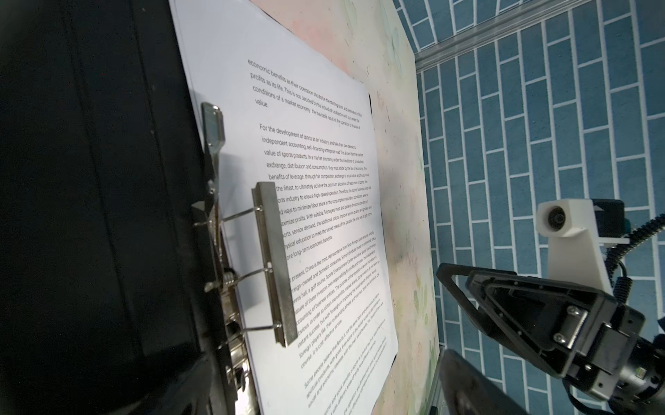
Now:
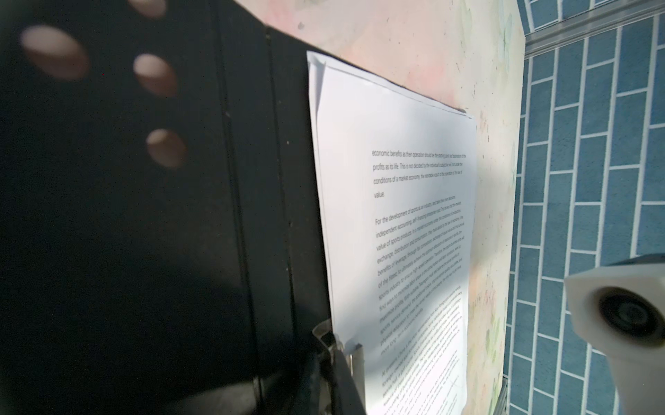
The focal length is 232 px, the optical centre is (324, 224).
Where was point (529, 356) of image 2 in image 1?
[457, 321]
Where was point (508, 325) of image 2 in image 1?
[437, 295]
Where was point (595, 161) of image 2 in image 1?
[476, 148]
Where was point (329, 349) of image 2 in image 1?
moved
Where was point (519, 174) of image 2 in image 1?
[426, 165]
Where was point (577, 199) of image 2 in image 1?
[469, 180]
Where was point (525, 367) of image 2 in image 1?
[455, 332]
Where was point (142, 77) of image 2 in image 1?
out of view
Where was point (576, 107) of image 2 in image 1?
[457, 108]
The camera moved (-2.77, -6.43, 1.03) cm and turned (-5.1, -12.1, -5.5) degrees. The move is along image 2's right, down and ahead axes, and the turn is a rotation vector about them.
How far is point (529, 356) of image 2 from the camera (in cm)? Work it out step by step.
Same point in image 1: (457, 321)
Lens distortion: small, but non-square pixels can throw off triangulation
Depth ≈ 55.2 cm
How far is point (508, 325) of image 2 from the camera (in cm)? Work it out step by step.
Same point in image 1: (437, 295)
Lens distortion: small, but non-square pixels can throw off triangulation
Depth ≈ 57.8 cm
